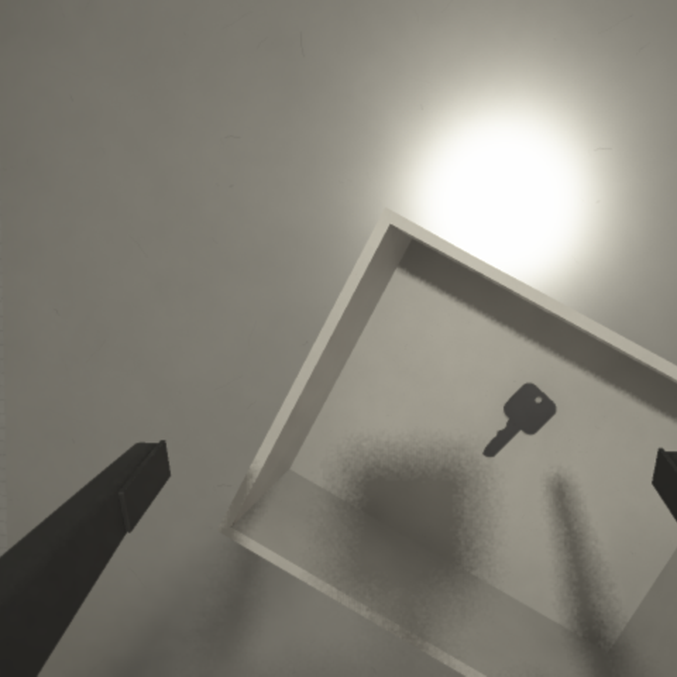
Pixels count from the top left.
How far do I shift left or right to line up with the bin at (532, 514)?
2.6 inches right
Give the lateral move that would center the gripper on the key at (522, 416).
2.3 inches right
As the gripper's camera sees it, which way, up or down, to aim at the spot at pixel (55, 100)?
up
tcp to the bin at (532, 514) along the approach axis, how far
6.1 inches
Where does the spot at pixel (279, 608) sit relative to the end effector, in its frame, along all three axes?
3.3 inches left, then 8.1 inches down, then 6.2 inches forward
